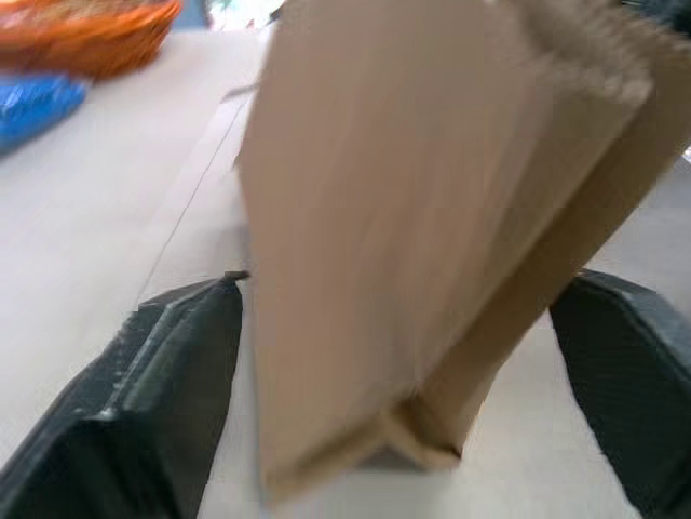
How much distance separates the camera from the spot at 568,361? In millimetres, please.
84
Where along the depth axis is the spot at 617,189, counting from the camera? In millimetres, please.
64
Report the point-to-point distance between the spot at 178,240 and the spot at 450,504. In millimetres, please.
211
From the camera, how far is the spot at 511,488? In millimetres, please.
137
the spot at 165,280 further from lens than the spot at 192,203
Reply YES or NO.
NO
